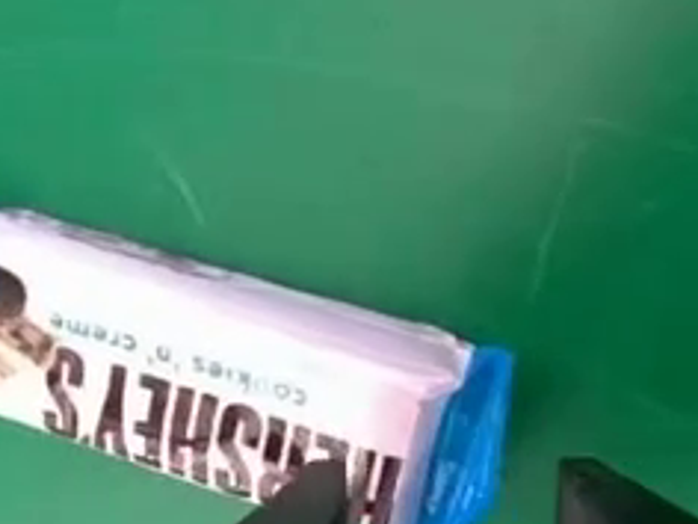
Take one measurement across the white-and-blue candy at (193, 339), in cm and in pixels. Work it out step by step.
True size: about 2.9 cm
Edge pixels: (154, 465), (216, 268)
Size in the image = sqrt((216 - 154)^2 + (465 - 268)^2) = 207 px
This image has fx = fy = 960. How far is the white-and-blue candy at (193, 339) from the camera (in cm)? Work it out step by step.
Depth = focal length * true size / size in the image = 960 * 2.9 / 207 = 13.4 cm
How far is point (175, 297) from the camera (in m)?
0.124
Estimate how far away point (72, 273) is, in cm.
12.9
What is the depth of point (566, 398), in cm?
11.6
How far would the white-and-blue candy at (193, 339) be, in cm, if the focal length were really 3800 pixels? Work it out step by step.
Depth = focal length * true size / size in the image = 3800 * 2.9 / 207 = 53.2 cm
